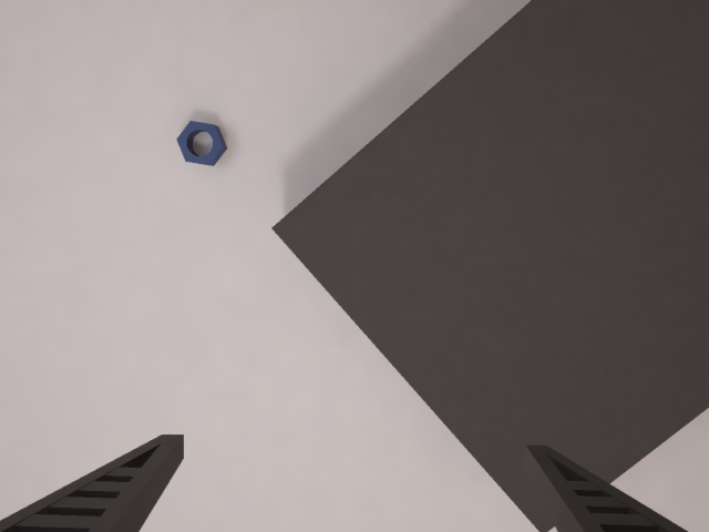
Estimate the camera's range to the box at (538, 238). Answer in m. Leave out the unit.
0.316

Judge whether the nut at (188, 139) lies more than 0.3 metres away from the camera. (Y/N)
Y

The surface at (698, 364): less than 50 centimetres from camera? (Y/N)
Y

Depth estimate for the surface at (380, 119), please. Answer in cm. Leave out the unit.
36.7

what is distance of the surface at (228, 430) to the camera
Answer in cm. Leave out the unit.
39.6

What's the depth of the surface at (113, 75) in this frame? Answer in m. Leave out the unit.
0.362

